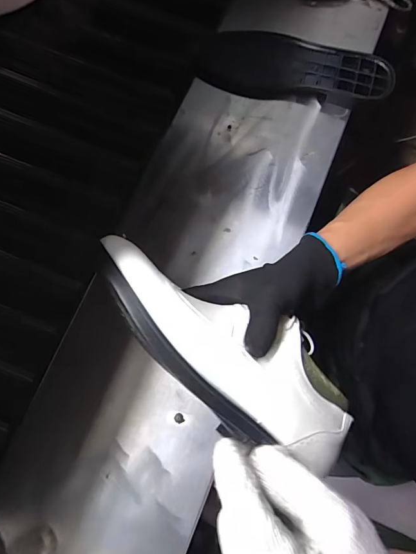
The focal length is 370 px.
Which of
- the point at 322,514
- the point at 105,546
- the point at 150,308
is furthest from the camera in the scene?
the point at 105,546

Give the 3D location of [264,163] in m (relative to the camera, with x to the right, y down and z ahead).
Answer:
(0.081, -0.161, 0.504)

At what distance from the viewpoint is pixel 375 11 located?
1.784 ft

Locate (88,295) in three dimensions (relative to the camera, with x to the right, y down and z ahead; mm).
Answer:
(-146, 22, 468)

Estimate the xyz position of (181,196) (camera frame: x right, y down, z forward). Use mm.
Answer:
(-35, -110, 498)

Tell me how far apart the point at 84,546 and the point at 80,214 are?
40.5cm

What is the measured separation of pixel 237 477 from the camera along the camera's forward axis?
0.219 meters

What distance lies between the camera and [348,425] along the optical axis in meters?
0.361

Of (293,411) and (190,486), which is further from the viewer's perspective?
(190,486)

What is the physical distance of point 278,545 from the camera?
0.204m

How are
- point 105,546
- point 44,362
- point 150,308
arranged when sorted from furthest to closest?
point 44,362
point 105,546
point 150,308

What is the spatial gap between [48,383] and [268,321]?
11.61 inches

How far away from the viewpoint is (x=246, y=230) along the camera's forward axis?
49.0 cm

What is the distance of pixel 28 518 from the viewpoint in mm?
444

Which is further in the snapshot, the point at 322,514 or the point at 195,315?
the point at 195,315

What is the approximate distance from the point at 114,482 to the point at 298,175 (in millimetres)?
449

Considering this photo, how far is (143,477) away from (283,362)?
0.237 m

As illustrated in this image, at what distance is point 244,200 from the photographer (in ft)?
1.634

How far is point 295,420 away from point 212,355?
3.96 inches

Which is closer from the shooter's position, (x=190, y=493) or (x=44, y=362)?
(x=190, y=493)

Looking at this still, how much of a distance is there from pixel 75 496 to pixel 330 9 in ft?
2.532

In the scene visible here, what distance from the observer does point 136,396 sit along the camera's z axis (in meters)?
0.462

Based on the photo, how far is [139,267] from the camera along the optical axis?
12.64 inches
